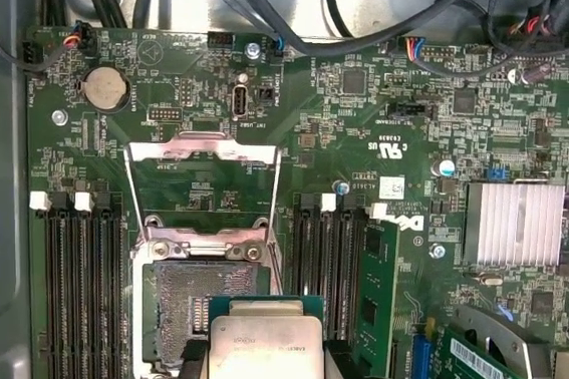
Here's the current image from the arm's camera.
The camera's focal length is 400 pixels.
What's the distance between the green motherboard seen at (366, 127) and the finned heatsink seen at (514, 221)?
3.5 in
Find the depth of the finned heatsink.
7.9 in
Determine the physical width of the finned heatsink.
1.9 in
